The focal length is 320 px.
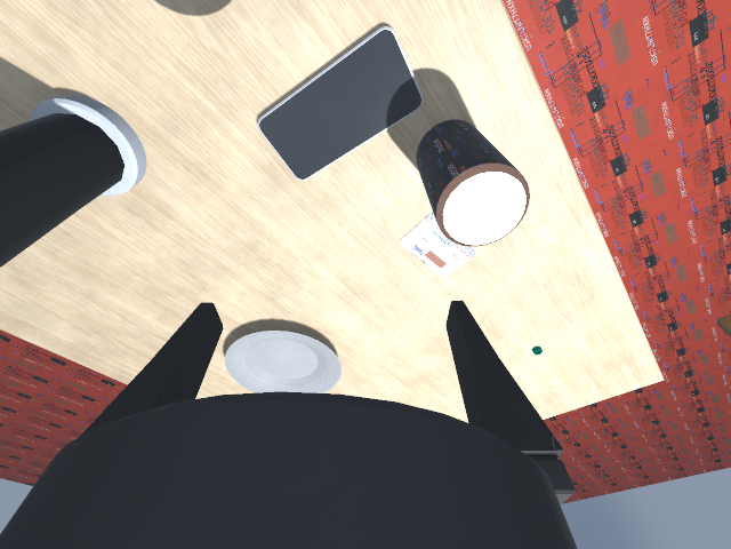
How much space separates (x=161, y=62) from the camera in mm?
276

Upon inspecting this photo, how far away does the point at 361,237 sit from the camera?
0.387 meters

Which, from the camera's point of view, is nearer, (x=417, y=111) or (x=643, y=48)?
(x=417, y=111)

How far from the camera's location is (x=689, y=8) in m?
0.944

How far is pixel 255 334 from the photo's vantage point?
466 millimetres

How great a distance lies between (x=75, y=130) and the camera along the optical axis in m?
0.270

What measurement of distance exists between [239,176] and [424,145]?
192 millimetres

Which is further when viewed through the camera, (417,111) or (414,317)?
(414,317)

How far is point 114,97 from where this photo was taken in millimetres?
293

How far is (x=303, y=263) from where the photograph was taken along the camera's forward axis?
16.20 inches

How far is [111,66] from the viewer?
0.278 meters

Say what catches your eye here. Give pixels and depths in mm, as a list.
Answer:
- phone [344,105]: 291 mm
- card [435,247]: 396 mm
- can [470,184]: 219 mm
- plate [282,363]: 534 mm

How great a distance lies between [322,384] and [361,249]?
0.277 m

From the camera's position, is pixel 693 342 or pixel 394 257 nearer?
pixel 394 257

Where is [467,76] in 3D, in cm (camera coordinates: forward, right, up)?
(28.4, 9.0, 17.4)

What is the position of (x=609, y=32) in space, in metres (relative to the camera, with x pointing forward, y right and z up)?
(0.978, 0.737, 0.730)

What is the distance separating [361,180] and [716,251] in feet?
6.497

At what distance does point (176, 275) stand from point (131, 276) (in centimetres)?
5.9
